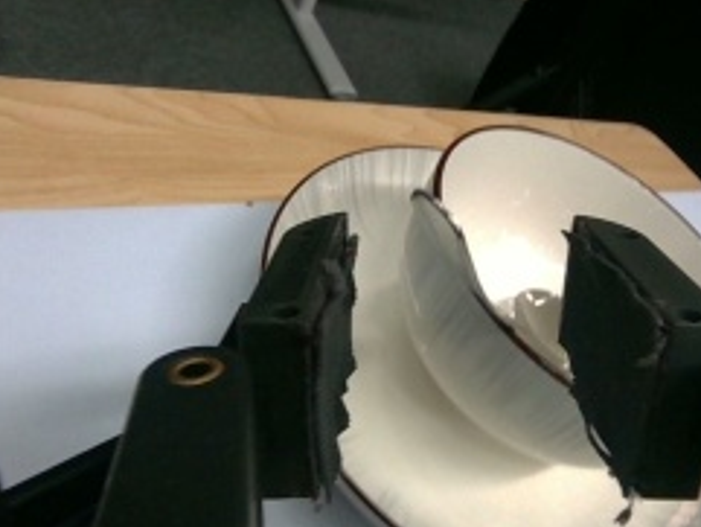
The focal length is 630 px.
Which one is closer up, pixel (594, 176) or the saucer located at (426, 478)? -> the saucer located at (426, 478)
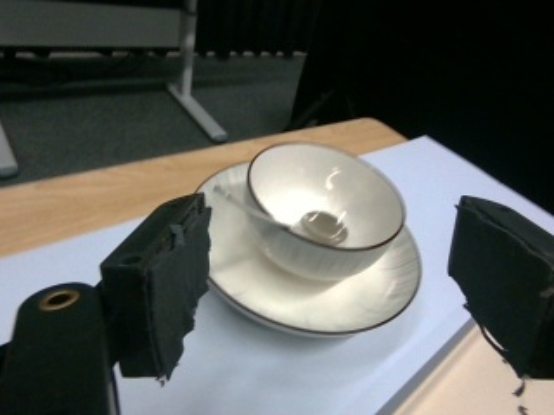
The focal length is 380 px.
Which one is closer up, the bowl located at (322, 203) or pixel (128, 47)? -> the bowl located at (322, 203)
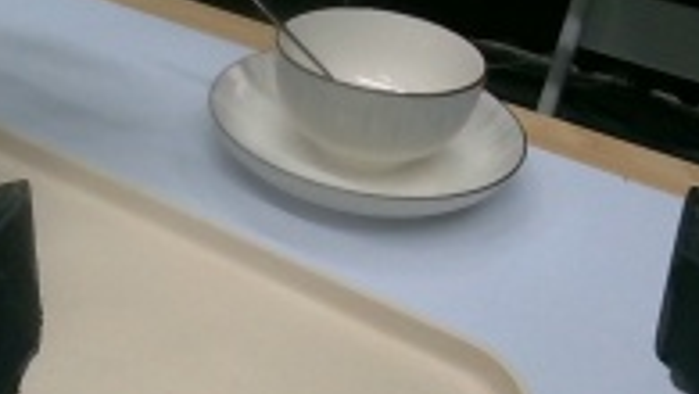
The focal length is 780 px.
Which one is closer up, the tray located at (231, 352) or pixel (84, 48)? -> the tray located at (231, 352)
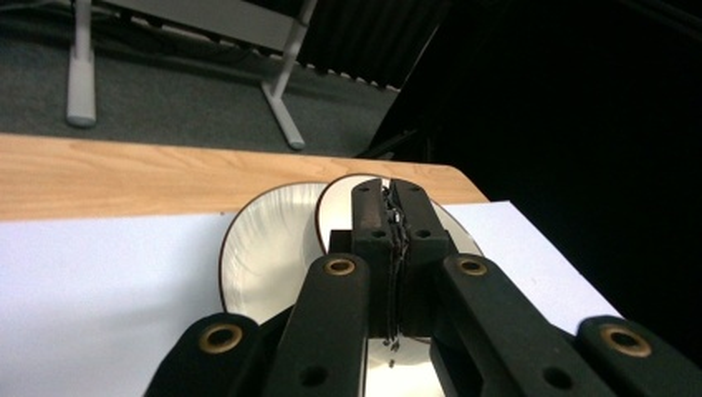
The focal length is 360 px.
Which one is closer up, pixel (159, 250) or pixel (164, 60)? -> pixel (159, 250)
